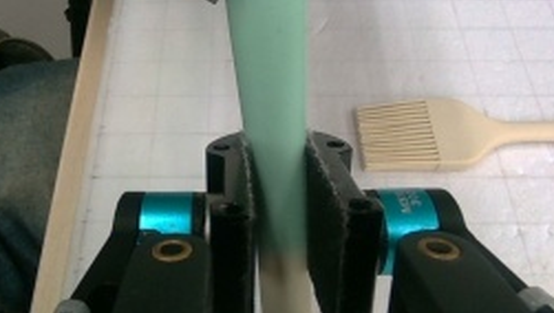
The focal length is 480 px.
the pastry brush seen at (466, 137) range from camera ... 20.0 centimeters
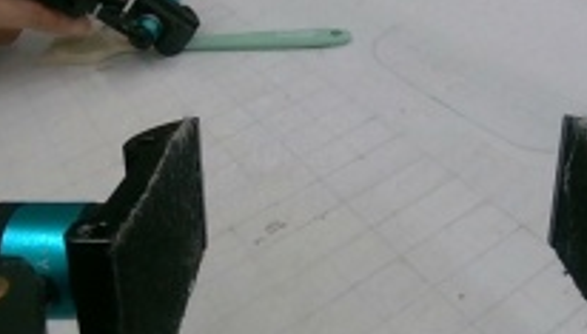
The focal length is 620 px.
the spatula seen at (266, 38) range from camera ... 38.4 centimeters
